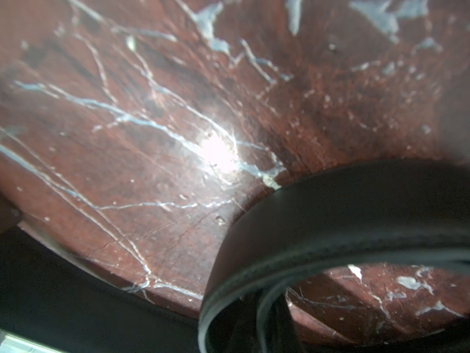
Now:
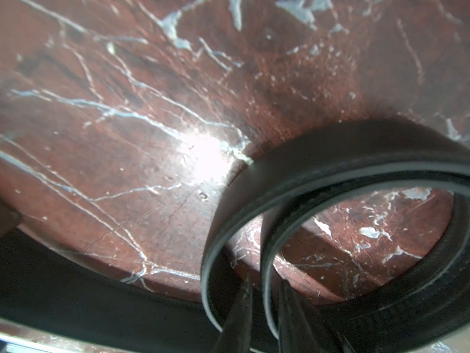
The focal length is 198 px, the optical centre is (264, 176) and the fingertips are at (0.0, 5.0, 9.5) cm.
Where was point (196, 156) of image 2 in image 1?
[218, 177]
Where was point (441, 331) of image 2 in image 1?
out of view
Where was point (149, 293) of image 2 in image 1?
[149, 304]
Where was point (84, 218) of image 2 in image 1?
[87, 224]
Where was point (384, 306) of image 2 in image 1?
out of view
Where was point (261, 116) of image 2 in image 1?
[304, 142]
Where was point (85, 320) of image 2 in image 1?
[77, 332]
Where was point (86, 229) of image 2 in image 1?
[90, 236]
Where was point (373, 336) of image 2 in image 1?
out of view
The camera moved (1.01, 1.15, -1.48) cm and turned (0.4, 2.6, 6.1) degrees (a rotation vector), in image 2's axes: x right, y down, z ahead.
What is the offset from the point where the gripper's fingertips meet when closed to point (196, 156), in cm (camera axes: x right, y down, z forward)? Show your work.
Match in image 1: (218, 177)
Lens distortion: small
Without the rotation = (218, 177) rotated by (-0.4, -2.6, -6.1) degrees = (209, 184)
Disparity in y = 184 - 156 = 28 px
Pixels from centre = 184 - 176 = 8 px
Depth = (focal length * move down - pixels from centre * move ahead) / disparity = (198 * 1.15 - 8 * (-1.48)) / 28 = (227.7 - (-11.84)) / 28 = 239.54 / 28 = 8.6 cm
Right of the camera = (x - centre x) * depth / focal length = (196 - 264) * 8.6 / 198 = -3.0 cm
Down from the camera = (y - centre y) * depth / focal length = (156 - 176) * 8.6 / 198 = -0.9 cm
From the fingertips = (right, down, depth) - fingertips = (-3.0, -0.9, 8.6) - (0.0, 5.0, 9.5) = (-3.0, -5.9, -0.9) cm
Is that point where the fingertips would close? no
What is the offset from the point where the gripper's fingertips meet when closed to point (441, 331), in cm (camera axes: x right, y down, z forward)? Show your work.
Match in image 1: out of view, so can't triangulate
Depth: about 11.2 cm
Right of the camera: about 10.1 cm
Down from the camera: about 8.3 cm
From the fingertips = (right, down, depth) - fingertips = (10.1, 8.3, 11.2) - (0.0, 5.0, 9.5) = (10.1, 3.3, 1.7) cm
Is that point where the fingertips would close? no
